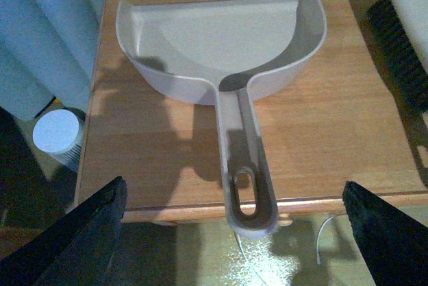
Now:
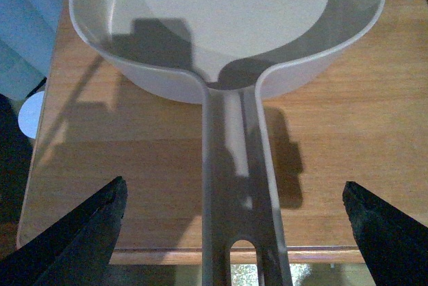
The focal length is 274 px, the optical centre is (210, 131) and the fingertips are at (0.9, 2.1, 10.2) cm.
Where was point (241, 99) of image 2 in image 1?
[238, 97]
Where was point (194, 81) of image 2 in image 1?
[207, 85]
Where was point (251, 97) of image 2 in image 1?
[244, 93]
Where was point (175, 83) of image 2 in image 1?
[193, 87]
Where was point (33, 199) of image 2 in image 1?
[86, 175]
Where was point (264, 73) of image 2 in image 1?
[252, 77]
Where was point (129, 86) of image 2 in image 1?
[155, 94]
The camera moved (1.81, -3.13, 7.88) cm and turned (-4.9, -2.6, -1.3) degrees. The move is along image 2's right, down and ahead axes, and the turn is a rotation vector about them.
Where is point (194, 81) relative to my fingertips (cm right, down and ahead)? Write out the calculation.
Same point in image 1: (207, 85)
Lens distortion: small
Without the rotation = (207, 85) rotated by (4.9, 2.6, 1.3) degrees = (221, 61)
Parallax in x = 221 - 194 = 27 px
Pixels from centre = 221 - 210 = 11 px
Depth = (focal length * move right - pixels from centre * move ahead) / parallax = (274 * 1.81 - 11 * 7.88) / 27 = (495.94 - 86.68) / 27 = 409.26 / 27 = 15.2 cm
Right of the camera = (x - centre x) * depth / focal length = (194 - 210) * 15.2 / 274 = -0.9 cm
Down from the camera = (y - centre y) * depth / focal length = (81 - 131) * 15.2 / 274 = -2.8 cm
Offset = (right, down, depth) - fingertips = (-0.9, -2.8, 15.2) - (0.9, 2.1, 10.2) = (-1.8, -4.9, 5.0) cm
Is that point where the fingertips would close? no
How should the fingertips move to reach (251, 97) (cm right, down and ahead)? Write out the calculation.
Same point in image 1: (244, 93)
Lens distortion: small
Without the rotation = (244, 93) rotated by (4.9, 2.6, 1.3) degrees = (258, 69)
Parallax in y = 69 - 97 = -28 px
Pixels from centre = 69 - 131 = -62 px
Depth = (focal length * move down - pixels from centre * move ahead) / parallax = (274 * (-3.13) - (-62) * 7.88) / (-28) = (-857.62 - (-488.56)) / (-28) = -369.06 / (-28) = 13.2 cm
Right of the camera = (x - centre x) * depth / focal length = (251 - 210) * 13.2 / 274 = 2.0 cm
Down from the camera = (y - centre y) * depth / focal length = (97 - 131) * 13.2 / 274 = -1.6 cm
Offset = (right, down, depth) - fingertips = (2.0, -1.6, 13.2) - (0.9, 2.1, 10.2) = (1.1, -3.7, 3.0) cm
Is that point where the fingertips would close? no
